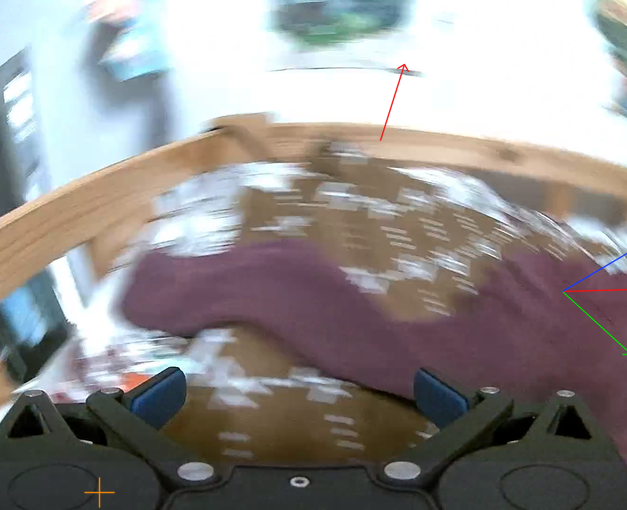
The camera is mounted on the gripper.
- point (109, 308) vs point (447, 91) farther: Point (447, 91)
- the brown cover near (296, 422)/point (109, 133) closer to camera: The brown cover near (296, 422)
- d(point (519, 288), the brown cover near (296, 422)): 0.30 metres
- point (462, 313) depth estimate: 0.32 metres
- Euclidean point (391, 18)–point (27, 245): 0.59 metres
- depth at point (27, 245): 0.22 metres
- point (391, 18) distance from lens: 0.48 metres
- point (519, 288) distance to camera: 0.35 metres
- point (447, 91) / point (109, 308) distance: 0.57 metres
